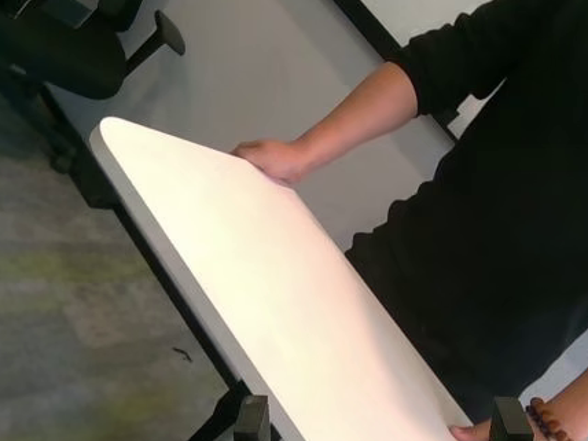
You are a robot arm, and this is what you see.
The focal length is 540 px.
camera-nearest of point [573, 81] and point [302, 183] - point [573, 81]
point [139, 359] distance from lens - 5.0 ft
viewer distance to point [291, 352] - 1.6 ft
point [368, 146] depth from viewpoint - 5.0 ft
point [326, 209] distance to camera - 5.2 ft
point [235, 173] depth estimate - 2.3 ft
